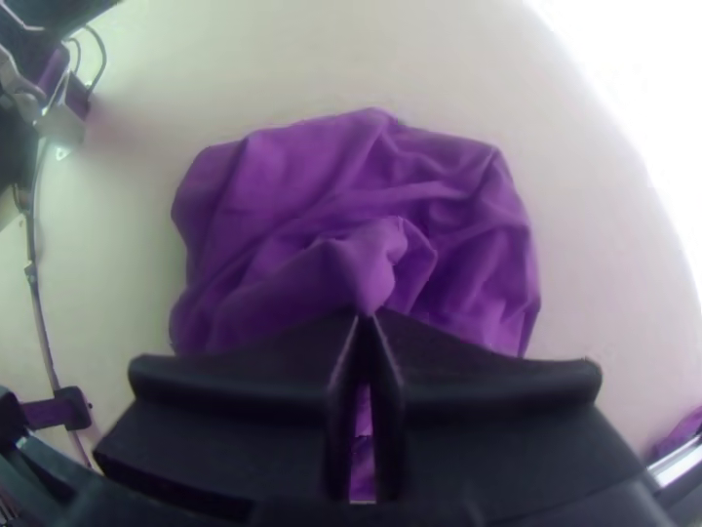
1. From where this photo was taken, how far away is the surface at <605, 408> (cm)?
24.7 centimeters
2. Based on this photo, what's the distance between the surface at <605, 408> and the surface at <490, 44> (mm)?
440 millimeters
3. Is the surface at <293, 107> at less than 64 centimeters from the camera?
yes
